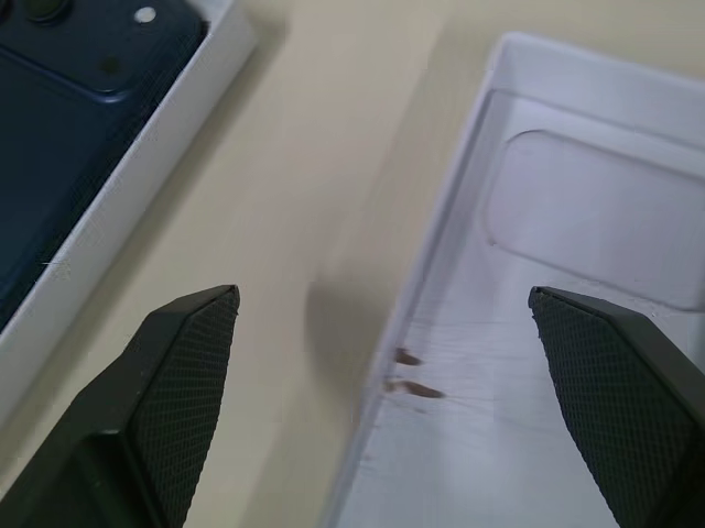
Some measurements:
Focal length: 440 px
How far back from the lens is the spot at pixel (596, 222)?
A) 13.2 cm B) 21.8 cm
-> A
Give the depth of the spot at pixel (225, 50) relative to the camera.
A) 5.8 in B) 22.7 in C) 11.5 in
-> A
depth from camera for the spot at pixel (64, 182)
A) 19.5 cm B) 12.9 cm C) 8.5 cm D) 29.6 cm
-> B
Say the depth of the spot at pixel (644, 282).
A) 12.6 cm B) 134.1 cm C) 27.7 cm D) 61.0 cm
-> A
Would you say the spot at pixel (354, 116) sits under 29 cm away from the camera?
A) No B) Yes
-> B
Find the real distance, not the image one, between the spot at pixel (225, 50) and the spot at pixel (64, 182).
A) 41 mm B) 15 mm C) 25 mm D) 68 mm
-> D
